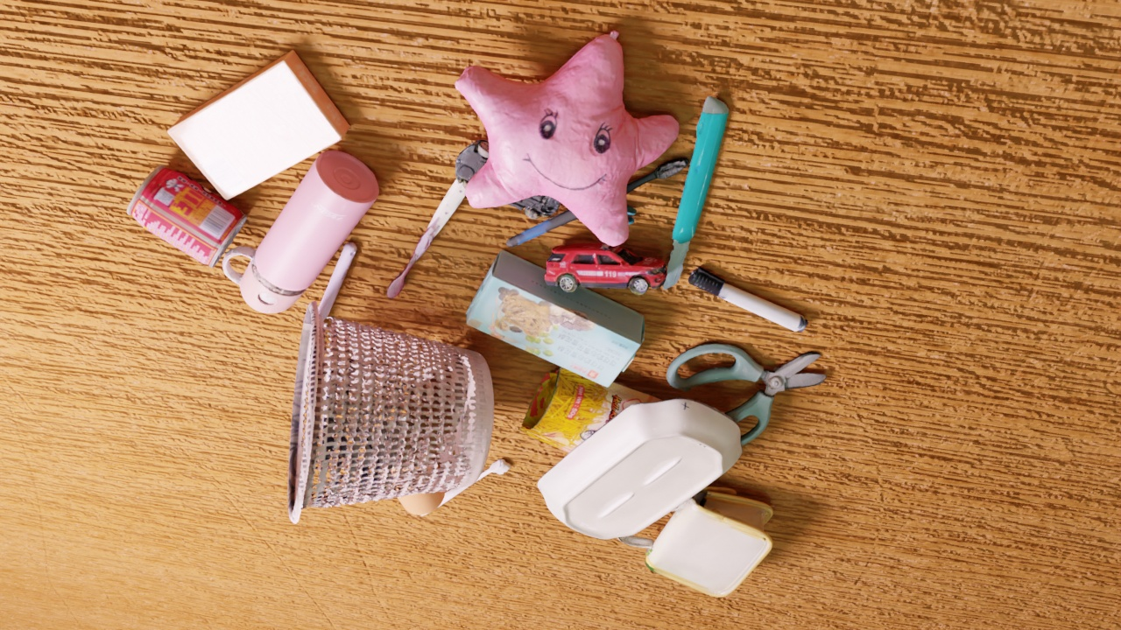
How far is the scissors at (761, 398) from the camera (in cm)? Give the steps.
Opposite edges: (666, 378), (825, 378)
Physical size parallel to the image plane ≈ 17.5 cm
Size in the image = 825 - 666 = 159 px
Focal length ≈ 800 px
Depth = focal length * physical size / size in the image = 800 * 17.5 / 159 = 88.1 cm
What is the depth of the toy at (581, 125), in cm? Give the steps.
Opposite edges: (483, 126), (679, 126)
Physical size parallel to the image plane ≈ 16.7 cm
Size in the image = 679 - 483 = 196 px
Depth = focal length * physical size / size in the image = 800 * 16.7 / 196 = 68.2 cm
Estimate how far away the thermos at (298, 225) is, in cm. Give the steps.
Opposite edges: (368, 167), (242, 299)
Physical size parallel to the image plane ≈ 18.3 cm
Size in the image = sqrt((368 - 242)^2 + (299 - 167)^2) = 182 px
Depth = focal length * physical size / size in the image = 800 * 18.3 / 182 = 80.4 cm
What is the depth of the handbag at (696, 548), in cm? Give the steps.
Opposite edges: (653, 572), (770, 506)
Physical size parallel to the image plane ≈ 17.3 cm
Size in the image = sqrt((770 - 653)^2 + (572 - 506)^2) = 134 px
Depth = focal length * physical size / size in the image = 800 * 17.3 / 134 = 103.3 cm
